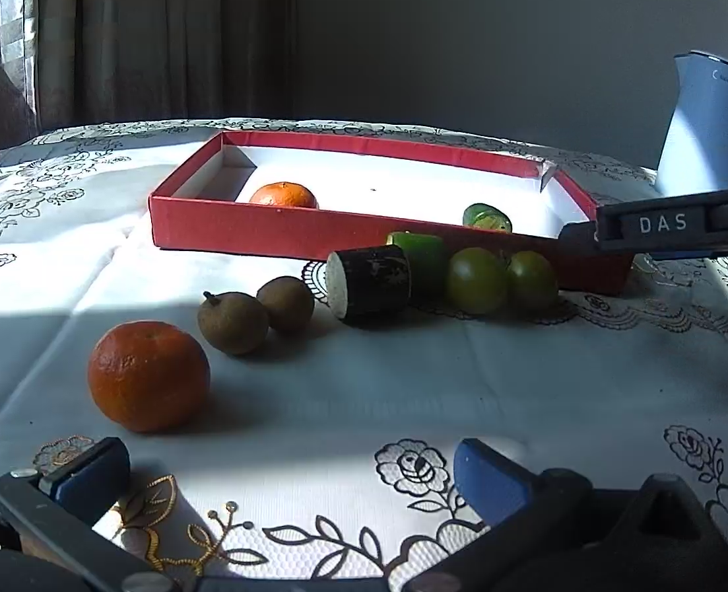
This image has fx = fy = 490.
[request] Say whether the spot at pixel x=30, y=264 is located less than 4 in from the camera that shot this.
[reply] no
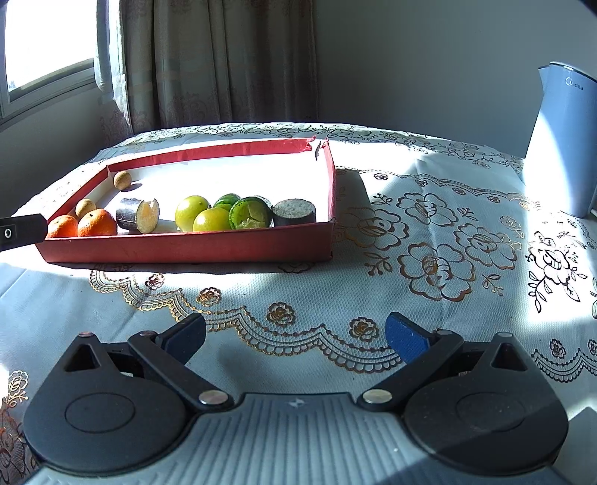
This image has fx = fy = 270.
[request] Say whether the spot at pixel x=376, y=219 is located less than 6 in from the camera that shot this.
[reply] no
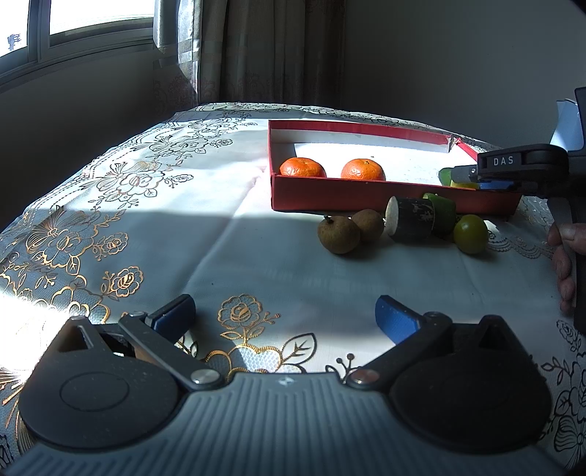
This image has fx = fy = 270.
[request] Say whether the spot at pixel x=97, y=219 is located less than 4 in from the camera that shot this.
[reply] no
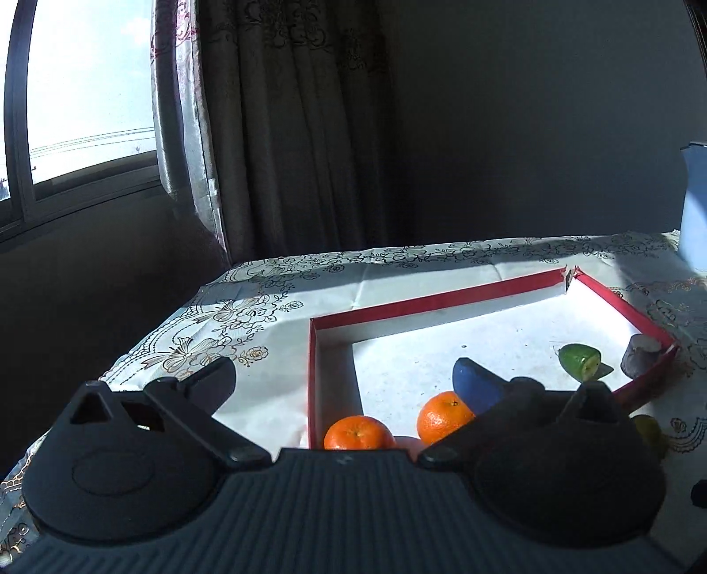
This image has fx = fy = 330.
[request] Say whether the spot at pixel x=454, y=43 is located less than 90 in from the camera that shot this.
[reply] yes
